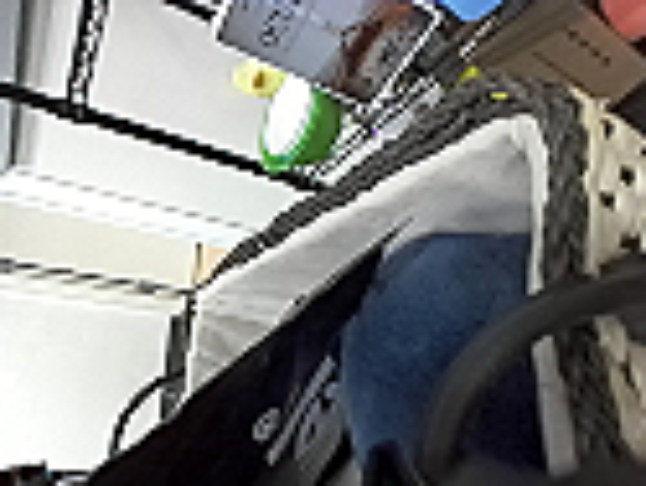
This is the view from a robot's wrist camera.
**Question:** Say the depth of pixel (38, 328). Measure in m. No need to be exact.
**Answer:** 2.46 metres

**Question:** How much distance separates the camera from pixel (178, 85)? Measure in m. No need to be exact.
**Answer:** 1.09 metres

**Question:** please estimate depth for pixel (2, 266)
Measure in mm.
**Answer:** 2416 millimetres

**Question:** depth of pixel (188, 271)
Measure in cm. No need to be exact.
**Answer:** 299 centimetres

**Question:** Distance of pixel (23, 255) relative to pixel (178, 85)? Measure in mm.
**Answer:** 1919 millimetres

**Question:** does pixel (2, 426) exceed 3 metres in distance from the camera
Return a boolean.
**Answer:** false

